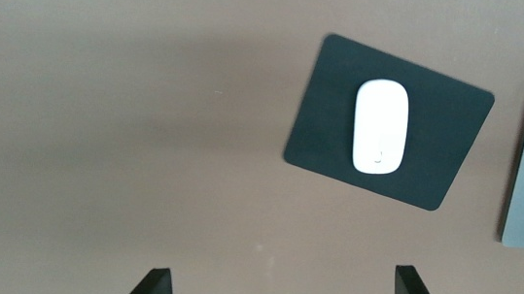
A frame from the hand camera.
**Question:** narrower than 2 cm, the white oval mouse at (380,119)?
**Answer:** No

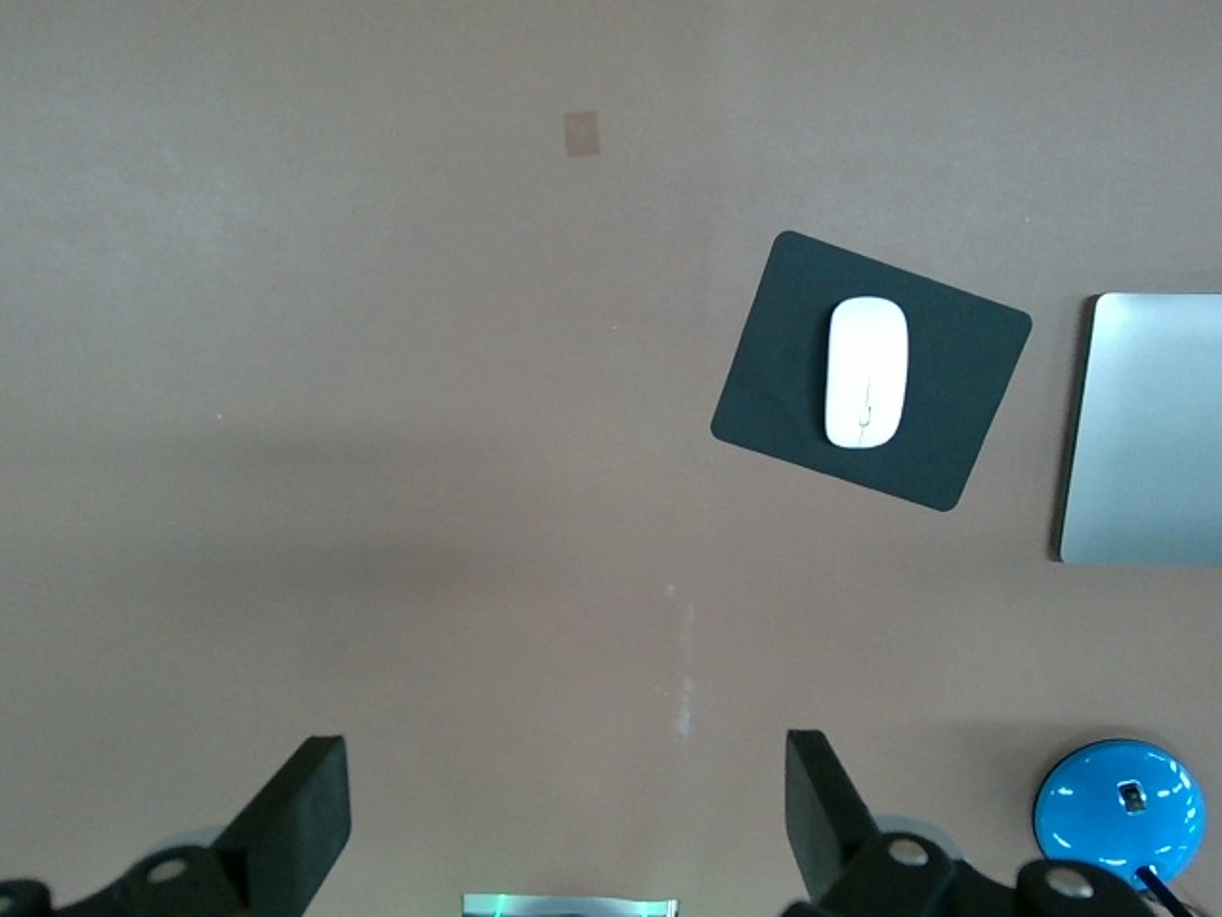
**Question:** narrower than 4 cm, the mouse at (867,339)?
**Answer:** No

